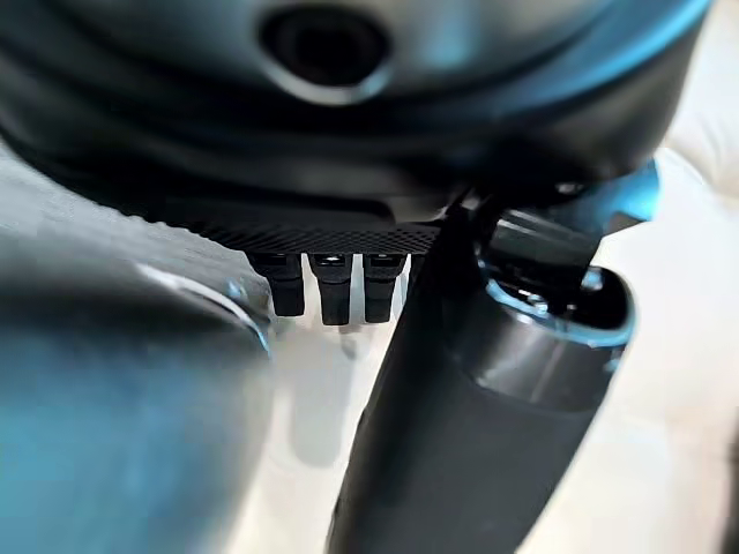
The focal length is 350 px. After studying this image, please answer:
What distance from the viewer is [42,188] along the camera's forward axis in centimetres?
12.0

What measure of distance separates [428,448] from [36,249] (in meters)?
0.140

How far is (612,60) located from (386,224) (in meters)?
0.042

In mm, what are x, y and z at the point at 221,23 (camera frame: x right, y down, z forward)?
(-16, -26, 35)

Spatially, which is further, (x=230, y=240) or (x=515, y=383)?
(x=230, y=240)

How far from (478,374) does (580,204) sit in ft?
0.104

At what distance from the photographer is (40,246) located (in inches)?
4.57

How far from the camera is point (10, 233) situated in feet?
0.367

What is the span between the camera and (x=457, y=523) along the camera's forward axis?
6.7 cm

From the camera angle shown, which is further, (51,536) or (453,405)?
(51,536)

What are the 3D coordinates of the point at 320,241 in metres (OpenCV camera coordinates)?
(-0.015, -0.011, 0.081)

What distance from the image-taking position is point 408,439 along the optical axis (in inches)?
2.59

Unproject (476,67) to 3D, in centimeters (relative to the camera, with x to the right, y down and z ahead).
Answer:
(1.1, -2.8, 4.3)

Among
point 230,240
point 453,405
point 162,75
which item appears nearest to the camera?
point 162,75

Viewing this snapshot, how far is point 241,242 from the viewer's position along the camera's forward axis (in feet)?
0.273

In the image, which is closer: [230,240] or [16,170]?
[230,240]

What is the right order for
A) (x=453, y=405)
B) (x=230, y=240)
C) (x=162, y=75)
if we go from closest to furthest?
(x=162, y=75)
(x=453, y=405)
(x=230, y=240)

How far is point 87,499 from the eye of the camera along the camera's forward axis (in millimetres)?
101

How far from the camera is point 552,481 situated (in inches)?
2.50

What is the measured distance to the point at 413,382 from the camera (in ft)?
0.207

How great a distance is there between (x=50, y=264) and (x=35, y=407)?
0.152 feet
